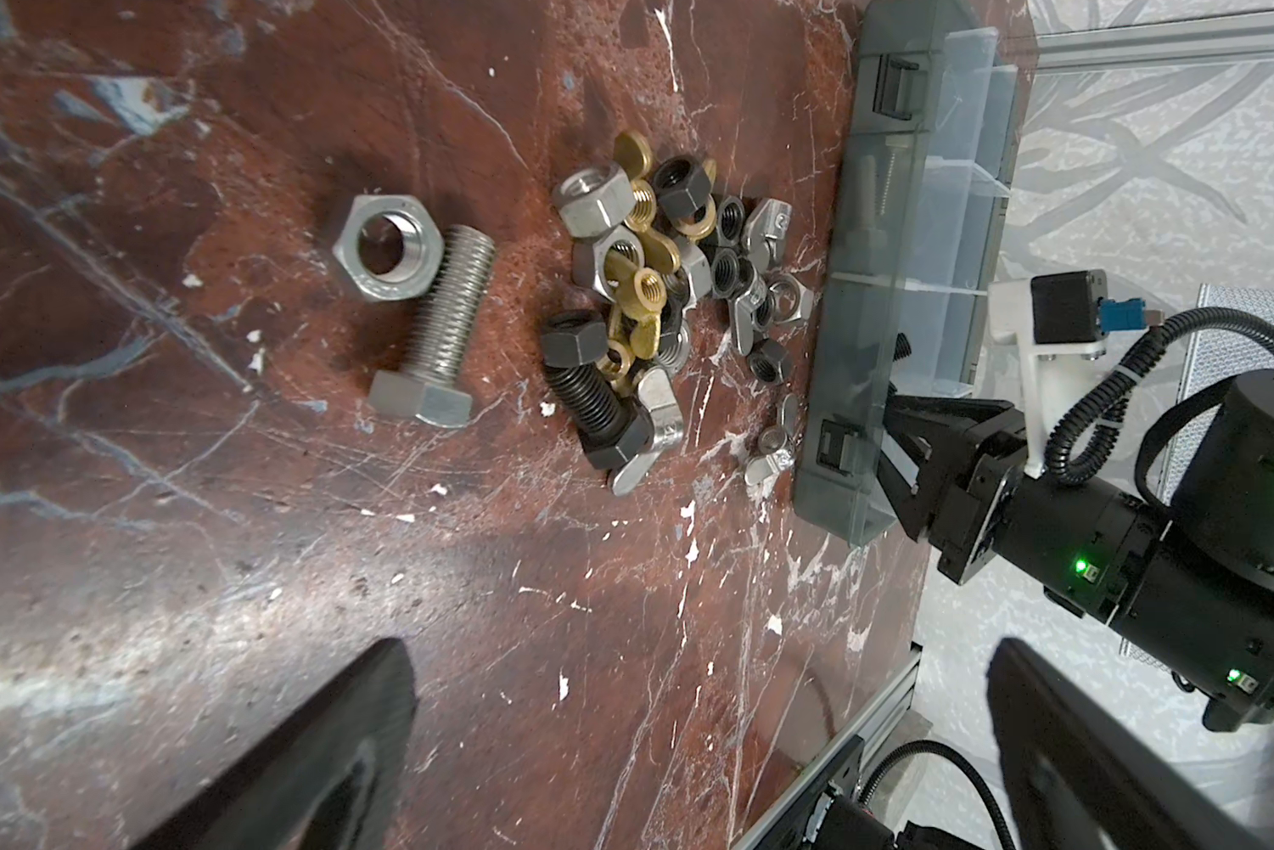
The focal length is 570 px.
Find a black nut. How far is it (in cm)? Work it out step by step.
Location: (575, 333)
Edge pixels: (540, 344), (607, 333)
Apparent size = √((607 - 540)² + (344 - 333)²) = 68 px
Real size ≈ 2.1 cm
Depth = focal length × real size / apparent size = 570 × 2.1 / 68 = 17.6 cm
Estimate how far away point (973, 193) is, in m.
0.398
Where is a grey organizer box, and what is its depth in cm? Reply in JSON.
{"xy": [914, 127], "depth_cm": 30.5}
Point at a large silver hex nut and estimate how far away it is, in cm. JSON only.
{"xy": [405, 283], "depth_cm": 14.3}
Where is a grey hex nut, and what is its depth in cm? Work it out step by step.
Location: (592, 198)
Edge pixels: (561, 217), (630, 181)
Apparent size = √((630 - 561)² + (217 - 181)²) = 78 px
Real size ≈ 2.4 cm
Depth = focal length × real size / apparent size = 570 × 2.4 / 78 = 17.5 cm
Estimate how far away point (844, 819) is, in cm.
48.1
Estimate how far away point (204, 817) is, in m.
0.061
